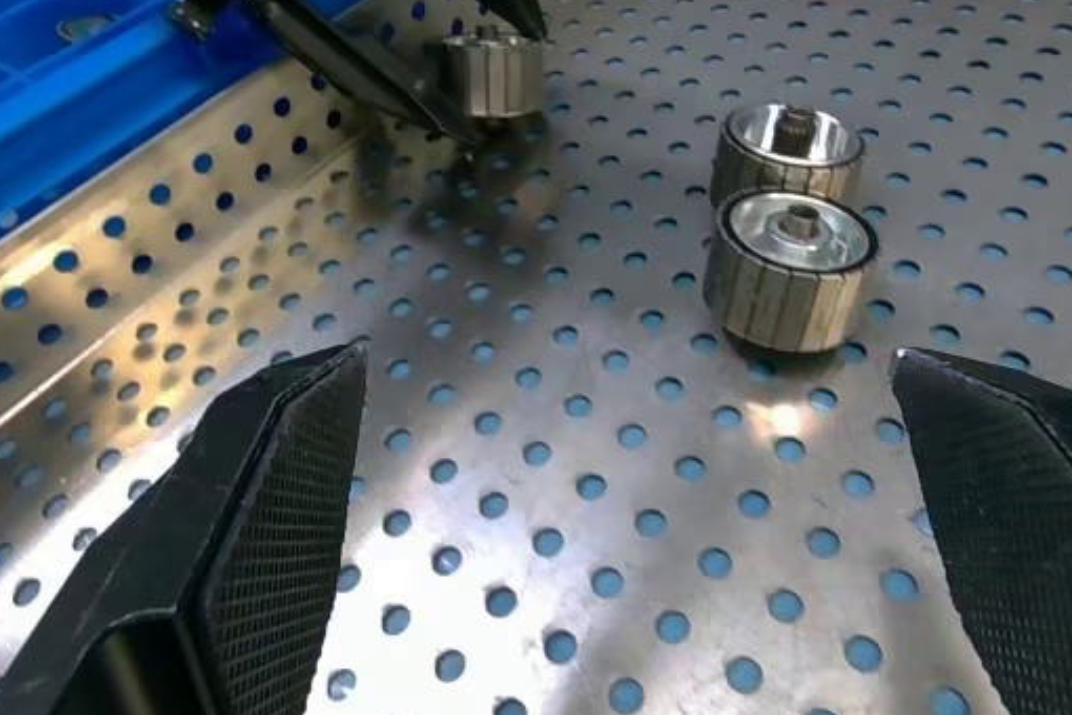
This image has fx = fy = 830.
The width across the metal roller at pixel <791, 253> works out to 3.2 centimeters.
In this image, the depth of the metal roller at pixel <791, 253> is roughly 17.3 centimeters.
